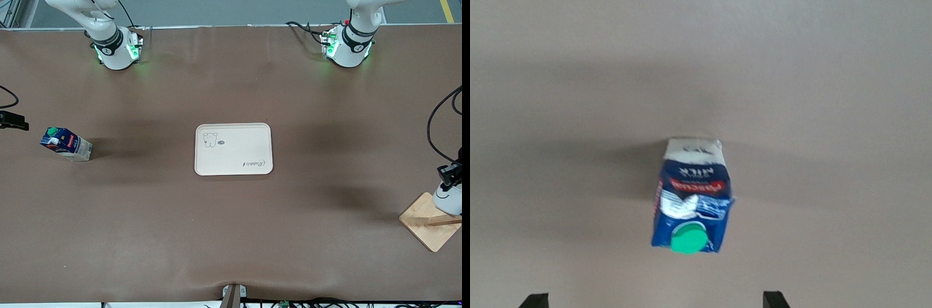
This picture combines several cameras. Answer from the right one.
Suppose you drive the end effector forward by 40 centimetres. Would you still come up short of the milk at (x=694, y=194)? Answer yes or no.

No

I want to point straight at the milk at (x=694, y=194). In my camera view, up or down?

Up

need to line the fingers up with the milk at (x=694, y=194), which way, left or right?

Right

